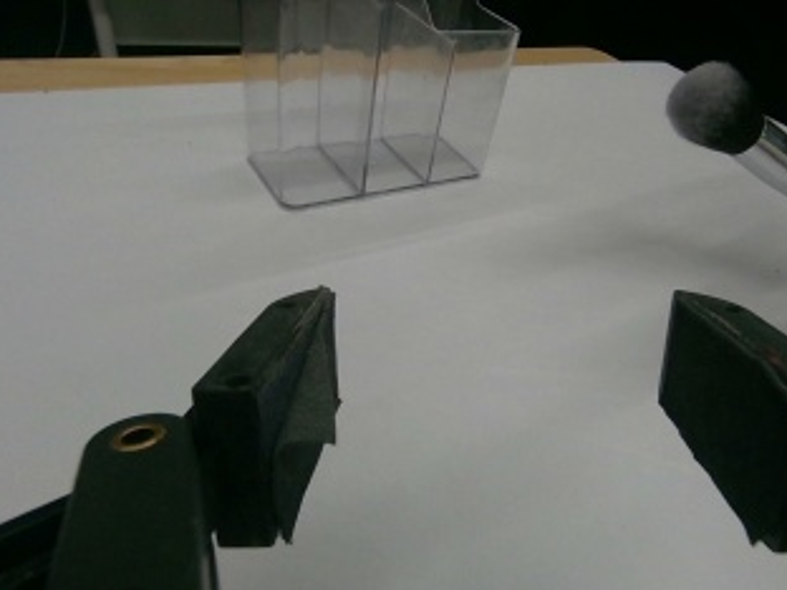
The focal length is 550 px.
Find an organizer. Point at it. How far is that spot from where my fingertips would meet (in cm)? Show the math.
Where the fingertips would meet: pixel (493, 339), depth ≈ 11.4 cm
Organizer: pixel (377, 76), depth ≈ 24.9 cm
Forward = object depth − fingertip depth = 24.9 − 11.4 = 13.5 cm
Right of the fingertips ≈ -4.2 cm
Down from the fingertips ≈ -11.1 cm
Distance = √(forward² + right² + down²) = √(13.5² + (-4.2)² + (-11.1)²) = 18.0 cm
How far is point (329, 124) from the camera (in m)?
0.25
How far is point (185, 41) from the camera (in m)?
1.49
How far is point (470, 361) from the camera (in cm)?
22.1
